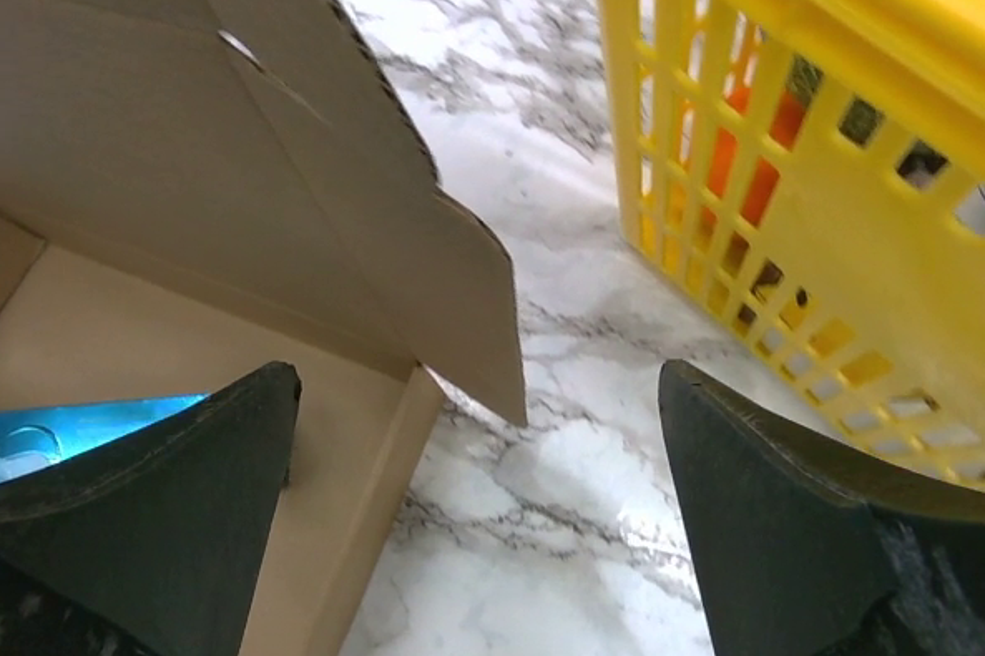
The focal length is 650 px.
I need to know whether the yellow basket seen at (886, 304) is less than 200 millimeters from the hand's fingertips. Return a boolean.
true
